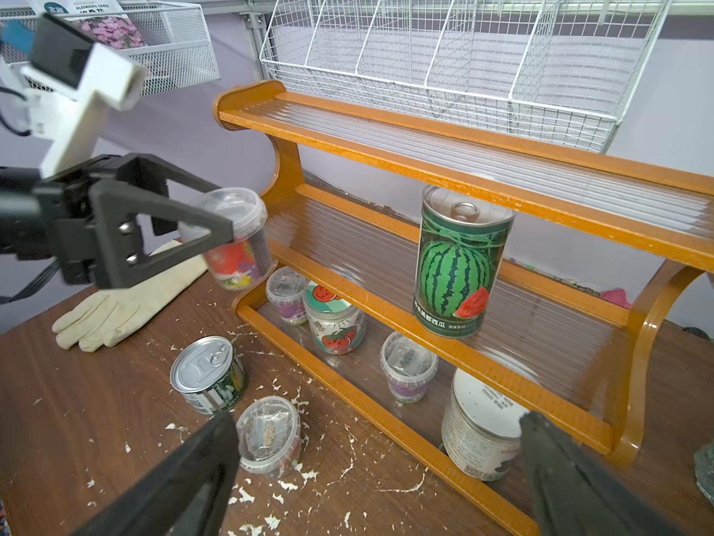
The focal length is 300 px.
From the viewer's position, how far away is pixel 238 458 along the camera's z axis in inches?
4.06

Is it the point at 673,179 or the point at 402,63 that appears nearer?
the point at 673,179

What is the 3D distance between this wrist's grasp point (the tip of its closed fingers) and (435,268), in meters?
0.17

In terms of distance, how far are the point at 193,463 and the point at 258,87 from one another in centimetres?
42.7

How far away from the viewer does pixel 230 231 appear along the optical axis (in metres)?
0.23

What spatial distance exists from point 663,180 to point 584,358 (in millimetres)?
149

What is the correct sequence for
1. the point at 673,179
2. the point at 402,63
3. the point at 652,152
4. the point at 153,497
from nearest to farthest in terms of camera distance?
the point at 153,497 → the point at 673,179 → the point at 652,152 → the point at 402,63

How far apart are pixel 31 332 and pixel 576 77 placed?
3.064ft

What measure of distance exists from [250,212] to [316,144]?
9.3 centimetres

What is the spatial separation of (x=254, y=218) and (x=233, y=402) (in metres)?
0.28

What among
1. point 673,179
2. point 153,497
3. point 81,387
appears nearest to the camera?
point 153,497

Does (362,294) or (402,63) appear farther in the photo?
(402,63)

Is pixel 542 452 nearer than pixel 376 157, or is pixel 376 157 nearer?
pixel 542 452

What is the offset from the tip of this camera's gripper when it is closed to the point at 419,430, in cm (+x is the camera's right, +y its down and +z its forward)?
(7.2, 14.0, 27.8)

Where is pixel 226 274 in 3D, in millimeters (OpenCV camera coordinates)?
(-114, 5, 273)

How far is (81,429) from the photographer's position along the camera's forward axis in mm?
421

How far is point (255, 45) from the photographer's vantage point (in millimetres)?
732

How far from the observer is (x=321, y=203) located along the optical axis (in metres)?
0.48

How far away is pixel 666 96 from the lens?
1.149 feet

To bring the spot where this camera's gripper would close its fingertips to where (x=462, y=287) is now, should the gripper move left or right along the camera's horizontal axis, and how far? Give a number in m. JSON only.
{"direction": "right", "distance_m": 0.081}

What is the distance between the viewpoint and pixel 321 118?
352 mm

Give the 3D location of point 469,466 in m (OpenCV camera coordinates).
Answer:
(0.118, 0.192, 0.310)

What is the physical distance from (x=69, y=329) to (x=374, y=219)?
0.53 metres

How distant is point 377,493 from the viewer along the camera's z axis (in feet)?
1.11

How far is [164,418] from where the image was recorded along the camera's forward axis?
1.380 ft

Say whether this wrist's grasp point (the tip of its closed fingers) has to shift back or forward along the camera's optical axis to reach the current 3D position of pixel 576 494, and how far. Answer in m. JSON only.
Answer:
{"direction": "back", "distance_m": 0.028}

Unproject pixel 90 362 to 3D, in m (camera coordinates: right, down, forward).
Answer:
(-0.408, 0.135, 0.491)
